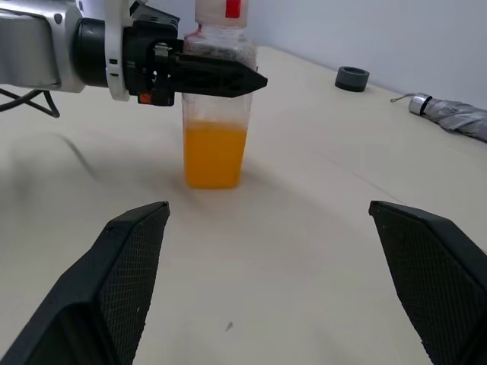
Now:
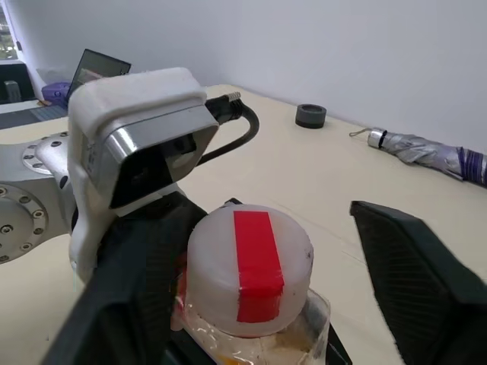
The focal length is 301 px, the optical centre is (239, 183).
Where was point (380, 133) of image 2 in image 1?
[423, 98]
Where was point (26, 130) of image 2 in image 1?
hidden
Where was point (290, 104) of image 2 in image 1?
[333, 70]
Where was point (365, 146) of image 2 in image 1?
[406, 112]
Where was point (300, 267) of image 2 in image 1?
moved
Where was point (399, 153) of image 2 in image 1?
[441, 120]
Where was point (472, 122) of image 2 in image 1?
out of view
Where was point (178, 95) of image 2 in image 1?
out of view
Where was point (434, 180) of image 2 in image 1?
[476, 148]
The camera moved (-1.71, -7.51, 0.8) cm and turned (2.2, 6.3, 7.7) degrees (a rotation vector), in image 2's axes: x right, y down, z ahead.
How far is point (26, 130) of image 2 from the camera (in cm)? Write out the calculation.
In image 1: hidden, so can't triangulate
Depth by eye: about 58.1 cm
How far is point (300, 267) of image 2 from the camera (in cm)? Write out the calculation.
In image 1: it moved, so can't triangulate
Depth by eye: about 9.4 cm
